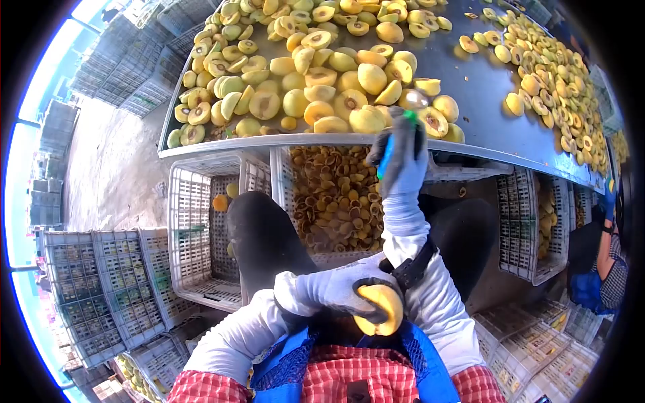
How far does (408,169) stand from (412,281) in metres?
0.145

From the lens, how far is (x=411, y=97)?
20.5 centimetres

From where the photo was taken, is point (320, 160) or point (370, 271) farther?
point (320, 160)

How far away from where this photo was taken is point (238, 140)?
0.407m

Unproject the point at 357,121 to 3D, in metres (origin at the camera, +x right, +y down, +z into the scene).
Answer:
(0.069, -0.164, 0.361)

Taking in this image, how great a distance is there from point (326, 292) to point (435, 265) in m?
0.152

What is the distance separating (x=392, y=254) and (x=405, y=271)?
0.032 metres

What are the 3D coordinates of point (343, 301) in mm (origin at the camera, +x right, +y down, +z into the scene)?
(28, 113, 234)

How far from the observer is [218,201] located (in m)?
0.864

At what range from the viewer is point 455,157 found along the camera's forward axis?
624 mm

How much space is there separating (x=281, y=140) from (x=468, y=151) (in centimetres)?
37.4

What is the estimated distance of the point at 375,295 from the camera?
0.739ft

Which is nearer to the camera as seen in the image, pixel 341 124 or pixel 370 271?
pixel 370 271

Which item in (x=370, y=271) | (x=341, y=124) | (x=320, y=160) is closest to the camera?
(x=370, y=271)

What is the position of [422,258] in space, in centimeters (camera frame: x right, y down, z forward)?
(13.5, 6.6, 24.4)

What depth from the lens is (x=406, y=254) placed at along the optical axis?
10.02 inches

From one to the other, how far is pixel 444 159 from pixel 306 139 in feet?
1.893

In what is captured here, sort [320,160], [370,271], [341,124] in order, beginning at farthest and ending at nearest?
[320,160], [341,124], [370,271]

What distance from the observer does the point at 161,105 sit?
1031 mm

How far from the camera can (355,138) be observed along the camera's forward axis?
35.8 centimetres

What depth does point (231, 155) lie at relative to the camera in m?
0.600

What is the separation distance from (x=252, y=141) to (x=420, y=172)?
326mm
